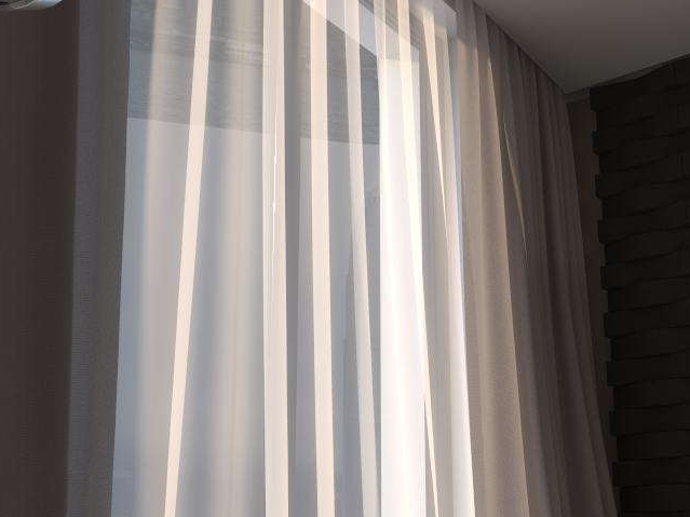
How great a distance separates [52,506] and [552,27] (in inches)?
107

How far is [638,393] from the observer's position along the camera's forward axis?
358cm

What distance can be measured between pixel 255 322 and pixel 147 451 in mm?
432

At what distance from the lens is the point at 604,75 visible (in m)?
3.92

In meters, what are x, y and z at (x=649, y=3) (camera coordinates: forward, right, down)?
(3.37, 1.10, -0.93)

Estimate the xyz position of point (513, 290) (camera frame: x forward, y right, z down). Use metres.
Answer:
(3.26, 0.58, 0.11)

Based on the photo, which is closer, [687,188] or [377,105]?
[377,105]

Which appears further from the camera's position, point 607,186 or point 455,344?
point 607,186

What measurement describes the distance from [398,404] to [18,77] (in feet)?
4.45

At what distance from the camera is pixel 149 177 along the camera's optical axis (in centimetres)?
203

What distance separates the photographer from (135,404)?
6.20 ft

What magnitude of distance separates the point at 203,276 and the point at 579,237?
220 cm

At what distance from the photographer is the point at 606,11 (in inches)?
135

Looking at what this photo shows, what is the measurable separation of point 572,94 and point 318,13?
1959 mm

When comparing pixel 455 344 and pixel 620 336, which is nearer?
pixel 455 344

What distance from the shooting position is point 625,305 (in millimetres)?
3713

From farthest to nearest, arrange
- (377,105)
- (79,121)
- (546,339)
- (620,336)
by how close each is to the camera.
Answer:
(620,336)
(546,339)
(377,105)
(79,121)

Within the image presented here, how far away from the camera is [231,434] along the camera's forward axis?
2072 millimetres

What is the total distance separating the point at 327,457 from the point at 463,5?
6.08 feet

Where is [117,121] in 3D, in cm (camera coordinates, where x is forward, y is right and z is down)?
(190, -42, -26)

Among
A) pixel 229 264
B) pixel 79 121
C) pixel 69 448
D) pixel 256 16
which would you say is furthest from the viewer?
pixel 256 16

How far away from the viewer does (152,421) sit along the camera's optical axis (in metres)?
1.90

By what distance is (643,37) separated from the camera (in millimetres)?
3602
